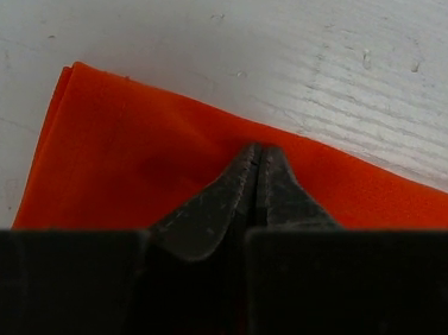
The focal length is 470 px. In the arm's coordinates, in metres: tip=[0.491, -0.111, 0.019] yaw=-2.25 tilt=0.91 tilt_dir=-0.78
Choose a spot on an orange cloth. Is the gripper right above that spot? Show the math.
Orange cloth: pixel (127, 147)
Going straight down, the gripper lands at: (261, 155)
Offset right in the image: about -0.042 m
Offset up in the image: about 0.003 m
Image right, in the arm's axes = (cos(yaw), sin(yaw)) = (cos(-2.25), sin(-2.25)) = (-0.628, -0.778)
Image up, in the arm's axes = (-sin(yaw), cos(yaw)) = (0.778, -0.628)
Move = offset right * image right + offset up * image up = -0.042 * (-0.628, -0.778) + 0.003 * (0.778, -0.628) = (0.029, 0.031) m
Target = tip + move = (0.491, -0.111) + (0.029, 0.031) = (0.520, -0.080) m
Distance to move = sqrt(0.029^2 + 0.031^2) = 0.042 m
Lined up (within 0.02 m)? 0.042 >= 0.02, so no
